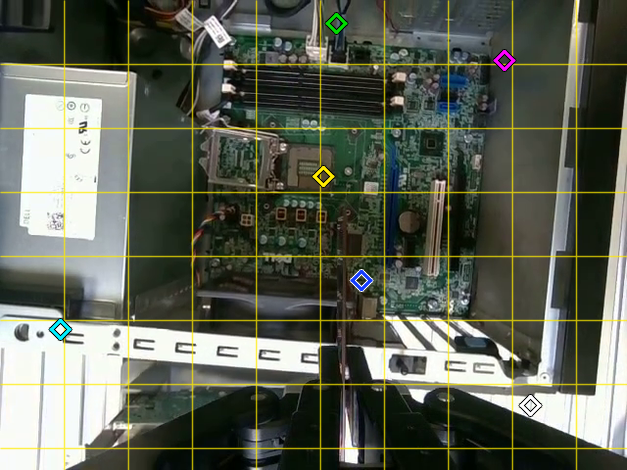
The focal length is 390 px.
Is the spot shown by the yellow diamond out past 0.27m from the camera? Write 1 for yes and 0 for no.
1
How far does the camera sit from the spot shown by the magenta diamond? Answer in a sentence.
The depth is 0.330m.
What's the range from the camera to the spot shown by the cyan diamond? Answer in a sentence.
The camera is 0.202m from the spot shown by the cyan diamond.
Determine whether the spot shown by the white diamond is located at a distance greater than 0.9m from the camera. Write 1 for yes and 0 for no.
0
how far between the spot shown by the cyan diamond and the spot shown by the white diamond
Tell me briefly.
~0.406m
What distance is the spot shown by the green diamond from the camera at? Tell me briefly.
0.347m or so.
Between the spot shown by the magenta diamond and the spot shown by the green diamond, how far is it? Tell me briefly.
Approximately 0.150m.
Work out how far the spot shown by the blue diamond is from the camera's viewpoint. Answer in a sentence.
It's 0.359m away.
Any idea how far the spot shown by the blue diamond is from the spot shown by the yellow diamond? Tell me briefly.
roughly 0.101m
